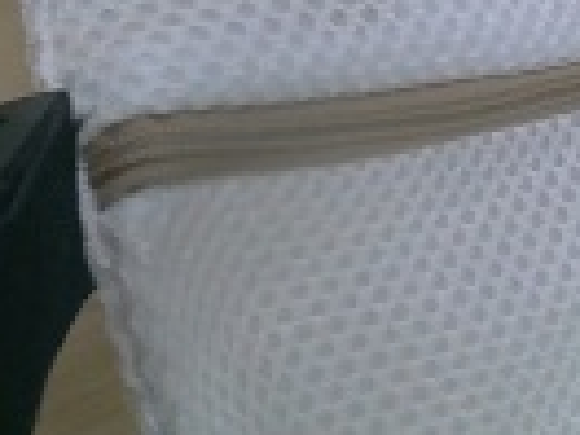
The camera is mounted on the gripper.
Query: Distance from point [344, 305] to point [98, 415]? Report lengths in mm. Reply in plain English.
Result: The Euclidean distance from point [98, 415] to point [344, 305] measures 47 mm.
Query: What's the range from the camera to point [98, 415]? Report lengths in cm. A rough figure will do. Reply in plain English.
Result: Along the camera's viewing axis, point [98, 415] is 17 cm out.
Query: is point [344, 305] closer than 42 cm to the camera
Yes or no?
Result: Yes.
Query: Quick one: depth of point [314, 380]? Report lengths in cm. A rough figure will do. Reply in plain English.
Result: Point [314, 380] lies at roughly 16 cm from the camera.
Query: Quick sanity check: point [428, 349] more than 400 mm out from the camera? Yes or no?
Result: No.
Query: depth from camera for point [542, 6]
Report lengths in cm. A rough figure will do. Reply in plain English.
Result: Looking through the camera, point [542, 6] is about 19 cm away.
